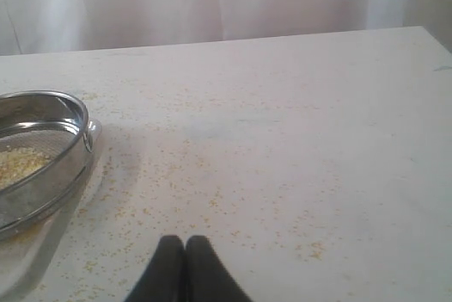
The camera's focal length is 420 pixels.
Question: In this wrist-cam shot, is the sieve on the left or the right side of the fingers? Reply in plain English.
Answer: Left, that's it.

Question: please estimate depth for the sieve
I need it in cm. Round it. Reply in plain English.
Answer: I'd estimate 51 cm.

